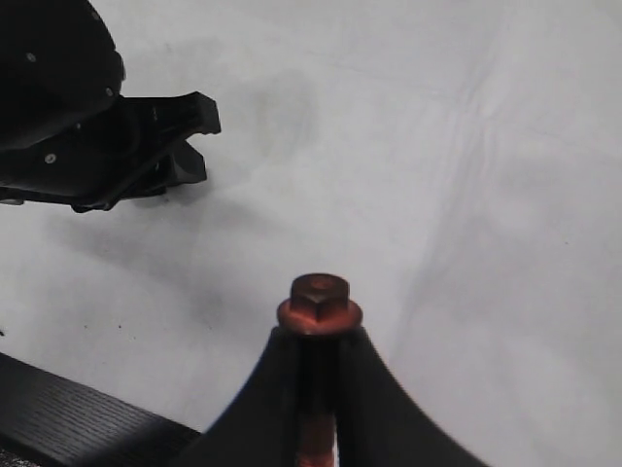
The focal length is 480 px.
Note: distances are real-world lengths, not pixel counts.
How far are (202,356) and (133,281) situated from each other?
77 mm

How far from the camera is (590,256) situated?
1.193 ft

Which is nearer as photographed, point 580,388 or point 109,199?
point 109,199

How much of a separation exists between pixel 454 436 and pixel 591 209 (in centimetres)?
19.9

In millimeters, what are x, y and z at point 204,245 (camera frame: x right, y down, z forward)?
(-87, 26, 365)

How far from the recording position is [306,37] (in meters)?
0.40

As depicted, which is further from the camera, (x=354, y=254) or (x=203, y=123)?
(x=354, y=254)

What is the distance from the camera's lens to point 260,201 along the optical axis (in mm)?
372

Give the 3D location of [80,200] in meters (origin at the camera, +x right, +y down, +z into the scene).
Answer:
(-0.132, -0.006, 0.268)

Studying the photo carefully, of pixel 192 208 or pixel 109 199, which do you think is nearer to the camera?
pixel 109 199

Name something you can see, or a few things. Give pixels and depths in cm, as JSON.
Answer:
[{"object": "copper-coloured bolt", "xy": [321, 303], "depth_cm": 9.7}]

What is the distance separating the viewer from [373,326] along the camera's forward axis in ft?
1.17

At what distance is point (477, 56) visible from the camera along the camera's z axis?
39.2 cm

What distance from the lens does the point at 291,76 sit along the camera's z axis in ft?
1.28

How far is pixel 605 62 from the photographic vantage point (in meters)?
0.39

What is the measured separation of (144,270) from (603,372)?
0.34 m

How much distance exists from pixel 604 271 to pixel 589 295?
22 millimetres

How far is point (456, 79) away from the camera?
38.9cm
